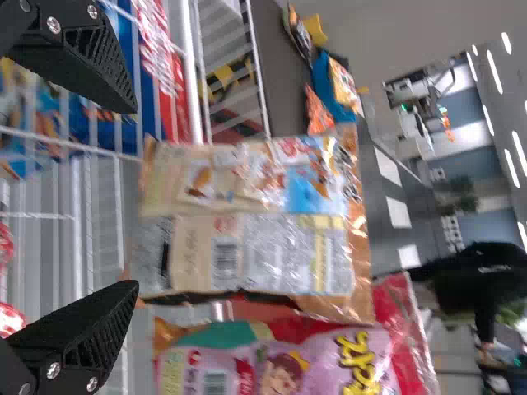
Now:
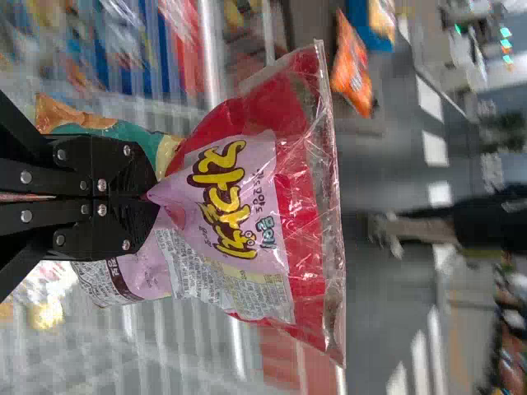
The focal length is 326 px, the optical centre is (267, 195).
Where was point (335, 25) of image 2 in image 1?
[305, 98]
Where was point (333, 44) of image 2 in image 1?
[304, 116]
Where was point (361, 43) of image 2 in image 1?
[329, 115]
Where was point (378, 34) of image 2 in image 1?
[343, 108]
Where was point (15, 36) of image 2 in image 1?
out of view
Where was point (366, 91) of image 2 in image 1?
hidden
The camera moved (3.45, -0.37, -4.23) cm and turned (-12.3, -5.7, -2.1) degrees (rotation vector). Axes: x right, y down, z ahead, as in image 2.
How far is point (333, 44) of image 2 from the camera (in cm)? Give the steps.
Match in image 1: (304, 116)
Lens distortion: small
Corrected for the turn = (304, 116) rotated by (12.3, 5.7, 2.1) degrees = (346, 37)
Parallax in x = 346 - 333 = 13 px
Pixels from centre = 346 - 267 = 79 px
Depth = (focal length × move right - pixels from centre × move ahead) / parallax = (326 × 3.45 - 79 × (-4.23)) / 13 = (1124.7 - (-334.17)) / 13 = 1458.87 / 13 = 112.2 cm
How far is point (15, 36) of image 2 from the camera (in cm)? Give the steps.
Match in image 1: out of view, so can't triangulate
Depth by eye ≈ 40.2 cm
